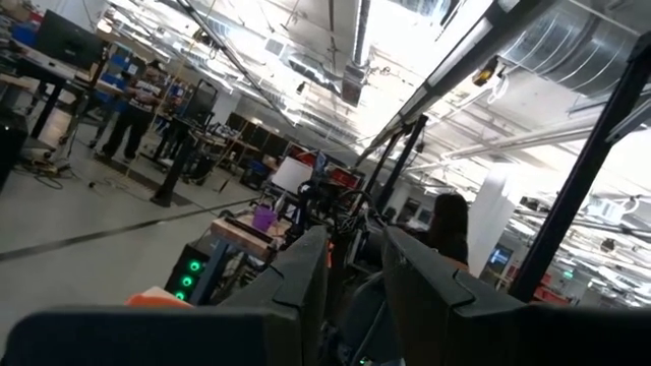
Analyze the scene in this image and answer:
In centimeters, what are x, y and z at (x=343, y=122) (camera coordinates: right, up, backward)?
(27.4, 110.2, -575.2)

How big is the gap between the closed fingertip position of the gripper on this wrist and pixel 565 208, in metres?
0.73

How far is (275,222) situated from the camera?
2240 millimetres

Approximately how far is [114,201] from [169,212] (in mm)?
641

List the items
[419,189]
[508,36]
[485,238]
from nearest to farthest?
[508,36], [485,238], [419,189]

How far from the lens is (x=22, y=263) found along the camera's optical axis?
2.08 metres

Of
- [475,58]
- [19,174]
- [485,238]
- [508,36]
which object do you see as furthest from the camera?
[485,238]

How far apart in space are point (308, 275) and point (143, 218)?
13.592 feet

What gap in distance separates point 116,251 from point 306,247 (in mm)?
3255

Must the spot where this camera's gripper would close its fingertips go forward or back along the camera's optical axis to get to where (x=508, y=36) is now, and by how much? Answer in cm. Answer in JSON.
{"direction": "forward", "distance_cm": 149.9}

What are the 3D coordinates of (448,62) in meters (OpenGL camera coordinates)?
(0.805, 0.824, -2.190)

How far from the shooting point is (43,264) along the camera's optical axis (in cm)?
216.3

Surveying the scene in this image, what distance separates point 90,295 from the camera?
2107 mm

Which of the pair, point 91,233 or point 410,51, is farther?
point 410,51

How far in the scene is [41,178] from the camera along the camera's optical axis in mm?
3327

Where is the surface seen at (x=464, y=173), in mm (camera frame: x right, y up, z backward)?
(2320, 211, -5578)

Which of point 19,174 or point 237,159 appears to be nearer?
point 19,174

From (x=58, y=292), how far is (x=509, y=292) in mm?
2449

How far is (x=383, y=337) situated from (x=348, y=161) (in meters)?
5.55

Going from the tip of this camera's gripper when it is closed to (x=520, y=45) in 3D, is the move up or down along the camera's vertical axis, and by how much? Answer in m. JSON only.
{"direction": "up", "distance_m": 0.942}

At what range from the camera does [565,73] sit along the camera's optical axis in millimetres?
2177

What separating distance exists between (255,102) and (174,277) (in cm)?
421.0

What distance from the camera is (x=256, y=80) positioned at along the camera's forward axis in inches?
226.38

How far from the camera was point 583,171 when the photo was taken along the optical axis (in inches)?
25.95

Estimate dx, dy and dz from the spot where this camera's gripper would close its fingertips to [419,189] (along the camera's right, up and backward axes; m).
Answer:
(1.591, -0.048, -5.627)

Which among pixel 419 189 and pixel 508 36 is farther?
pixel 419 189

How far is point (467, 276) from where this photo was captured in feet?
0.23
